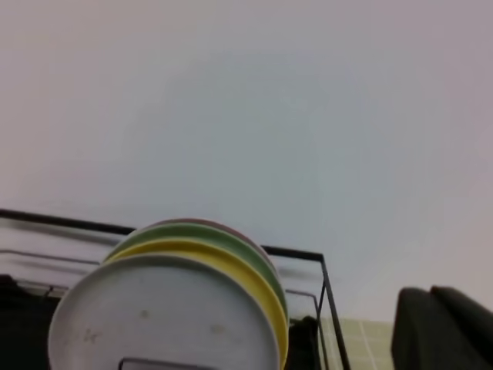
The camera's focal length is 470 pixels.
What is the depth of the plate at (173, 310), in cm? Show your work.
Physical size ≈ 16.8 cm
Edge pixels: (55, 311), (263, 311)
Size in the image = 263 - 55 = 208 px
Depth = focal length · physical size / size in the image = 470 · 16.8 / 208 = 38.0 cm
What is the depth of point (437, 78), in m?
0.50
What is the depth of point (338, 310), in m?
0.65
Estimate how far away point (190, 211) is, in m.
0.57
